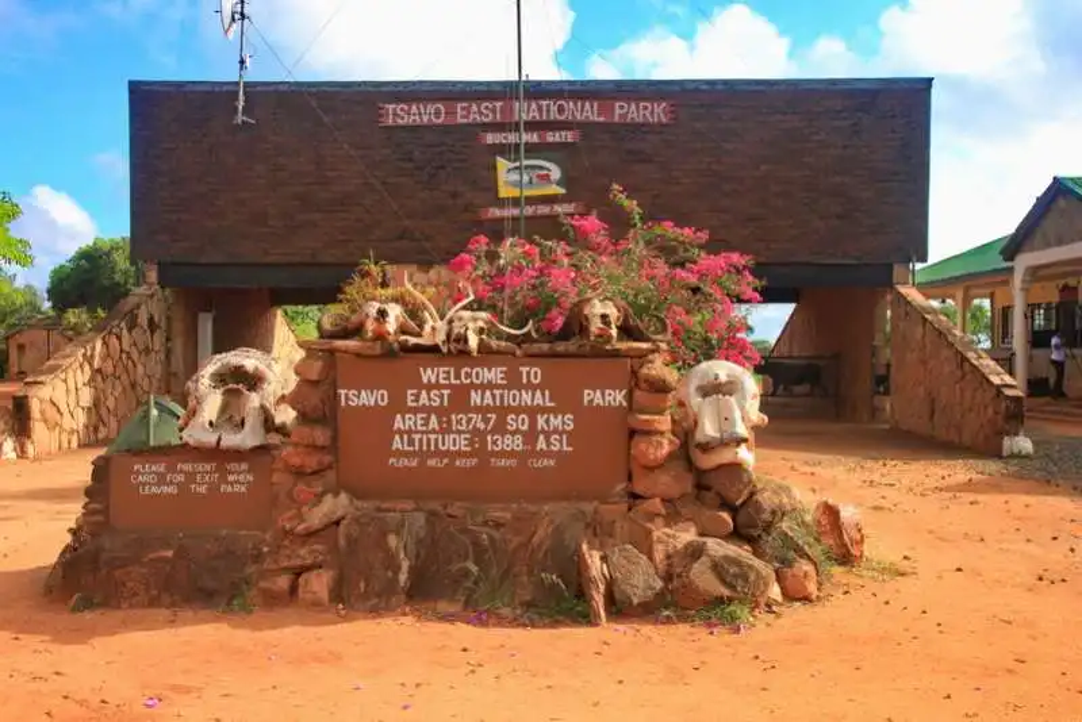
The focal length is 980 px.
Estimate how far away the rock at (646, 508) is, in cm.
670.7
